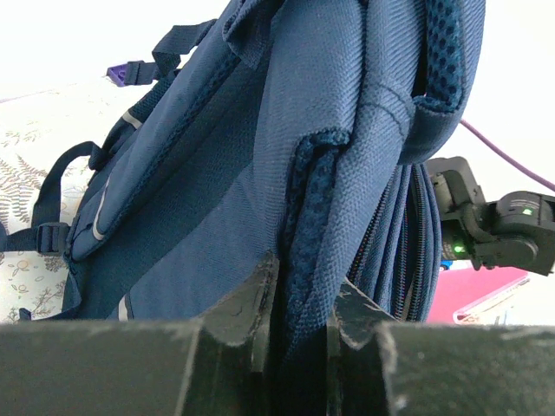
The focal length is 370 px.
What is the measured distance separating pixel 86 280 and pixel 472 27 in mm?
357

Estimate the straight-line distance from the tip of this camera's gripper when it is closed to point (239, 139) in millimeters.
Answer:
68

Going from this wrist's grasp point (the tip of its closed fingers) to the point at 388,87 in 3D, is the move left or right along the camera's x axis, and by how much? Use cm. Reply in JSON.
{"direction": "right", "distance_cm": 2.0}

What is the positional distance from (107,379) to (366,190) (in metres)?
0.076

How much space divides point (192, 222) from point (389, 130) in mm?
137

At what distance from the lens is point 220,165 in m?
0.193

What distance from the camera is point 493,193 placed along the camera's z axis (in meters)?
0.694

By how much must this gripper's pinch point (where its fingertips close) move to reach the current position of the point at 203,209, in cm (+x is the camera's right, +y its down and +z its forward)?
(-4.8, -2.0, 5.3)

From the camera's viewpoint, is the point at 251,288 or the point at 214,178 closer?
the point at 251,288

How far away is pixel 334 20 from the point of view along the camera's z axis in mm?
103

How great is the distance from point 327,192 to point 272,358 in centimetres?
4.3

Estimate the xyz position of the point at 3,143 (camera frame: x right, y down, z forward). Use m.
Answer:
(-0.324, -0.077, 0.466)

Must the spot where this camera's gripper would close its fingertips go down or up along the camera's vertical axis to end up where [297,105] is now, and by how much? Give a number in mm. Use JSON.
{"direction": "up", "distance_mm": 50}

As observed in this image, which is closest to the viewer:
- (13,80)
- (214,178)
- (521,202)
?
(214,178)

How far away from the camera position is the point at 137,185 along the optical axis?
237 mm

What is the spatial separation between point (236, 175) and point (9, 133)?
42.8cm

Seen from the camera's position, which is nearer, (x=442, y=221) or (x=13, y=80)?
(x=442, y=221)

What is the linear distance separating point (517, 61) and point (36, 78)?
0.718 metres

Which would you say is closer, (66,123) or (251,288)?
(251,288)

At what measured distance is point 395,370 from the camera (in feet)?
0.104

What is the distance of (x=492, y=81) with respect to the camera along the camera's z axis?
62.2cm

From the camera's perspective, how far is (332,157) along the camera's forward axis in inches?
3.82

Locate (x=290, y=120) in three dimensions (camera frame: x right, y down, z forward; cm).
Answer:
(0.4, -2.5, 10.7)

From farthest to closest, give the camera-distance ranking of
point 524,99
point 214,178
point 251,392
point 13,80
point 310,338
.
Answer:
1. point 524,99
2. point 13,80
3. point 214,178
4. point 310,338
5. point 251,392

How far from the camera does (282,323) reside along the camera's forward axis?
96mm

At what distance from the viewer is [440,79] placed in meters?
0.104

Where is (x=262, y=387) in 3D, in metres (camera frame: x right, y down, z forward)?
(-0.003, 0.034, 0.071)
